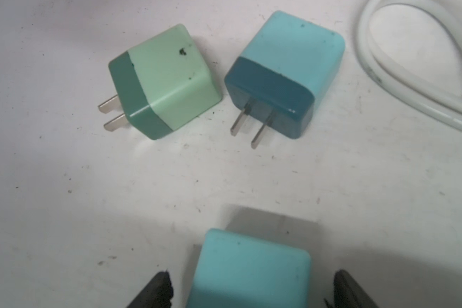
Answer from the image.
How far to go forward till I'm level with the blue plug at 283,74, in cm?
4.4 cm
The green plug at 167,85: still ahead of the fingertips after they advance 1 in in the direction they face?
yes
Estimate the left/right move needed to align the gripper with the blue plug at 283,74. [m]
0.015 m to the right
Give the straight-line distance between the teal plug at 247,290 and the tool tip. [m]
0.015 m
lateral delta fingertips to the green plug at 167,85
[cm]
3.8 cm to the left
